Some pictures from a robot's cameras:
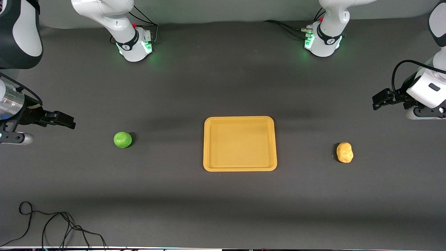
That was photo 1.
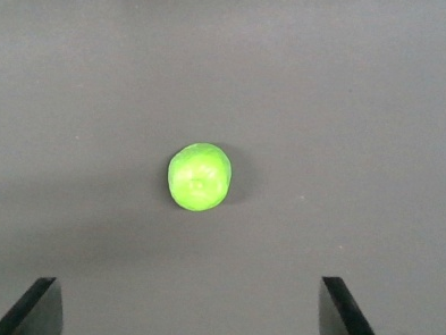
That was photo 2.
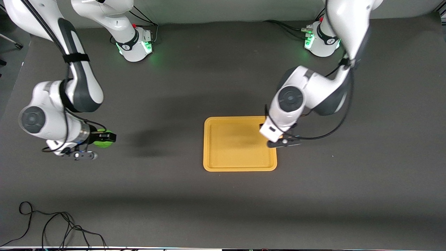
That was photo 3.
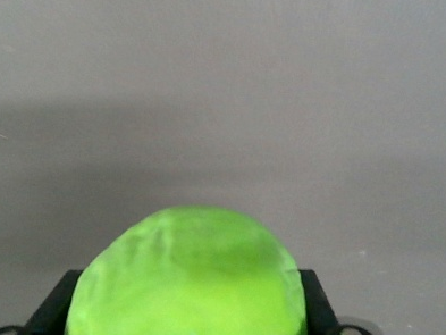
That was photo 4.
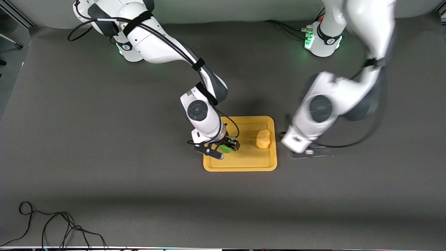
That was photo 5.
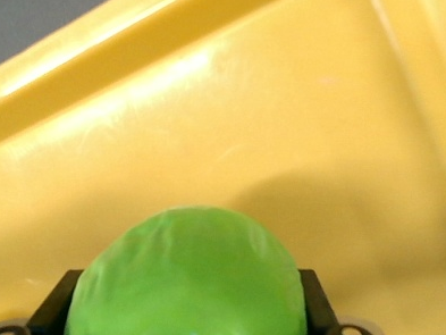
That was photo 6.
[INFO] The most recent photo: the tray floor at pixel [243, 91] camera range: 7.3 inches
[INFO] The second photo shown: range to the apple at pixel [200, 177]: 18.8 inches
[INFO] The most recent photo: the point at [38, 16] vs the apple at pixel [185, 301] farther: the point at [38, 16]
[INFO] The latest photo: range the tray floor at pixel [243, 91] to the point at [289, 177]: 1.6 inches
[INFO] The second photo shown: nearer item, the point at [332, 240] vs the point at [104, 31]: the point at [104, 31]
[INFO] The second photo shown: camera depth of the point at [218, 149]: 20.2 inches
